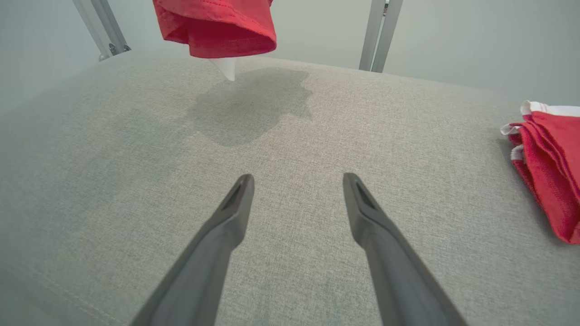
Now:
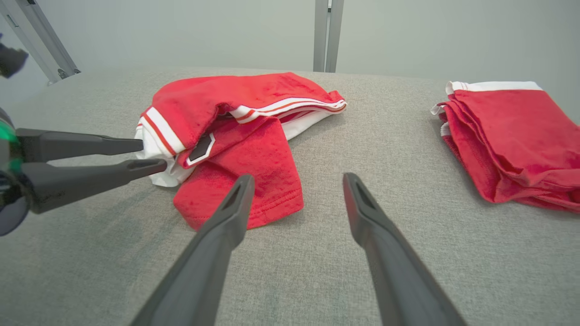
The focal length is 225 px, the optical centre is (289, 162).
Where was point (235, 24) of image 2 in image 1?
[285, 14]
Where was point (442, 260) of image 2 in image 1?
[507, 298]
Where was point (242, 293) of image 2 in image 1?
[291, 300]
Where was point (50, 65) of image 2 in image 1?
[103, 39]
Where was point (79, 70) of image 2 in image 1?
[128, 47]
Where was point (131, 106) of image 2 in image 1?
[183, 90]
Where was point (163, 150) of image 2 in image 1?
moved
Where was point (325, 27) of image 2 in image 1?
[378, 24]
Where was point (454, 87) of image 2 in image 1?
[532, 107]
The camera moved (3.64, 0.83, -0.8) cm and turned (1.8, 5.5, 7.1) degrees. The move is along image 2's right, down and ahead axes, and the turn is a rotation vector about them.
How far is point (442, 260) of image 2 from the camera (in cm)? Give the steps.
Match in image 1: (507, 298)
Lens distortion: too large to triangulate
Estimated depth ~ 18.4 cm
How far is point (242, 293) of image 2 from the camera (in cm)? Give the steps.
Match in image 1: (291, 300)
Lens distortion: small
With the camera's turn undone = (291, 300) rotated by (-1.8, -5.5, -7.1) degrees = (287, 310)
Disparity in x = 287 - 242 = 45 px
Pixels from centre = 287 - 289 = -2 px
Depth = (focal length * move right - pixels from centre * move ahead) / disparity = (225 * 3.64 - (-2) * (-0.8)) / 45 = (819 - 1.6) / 45 = 817.4 / 45 = 18.2 cm
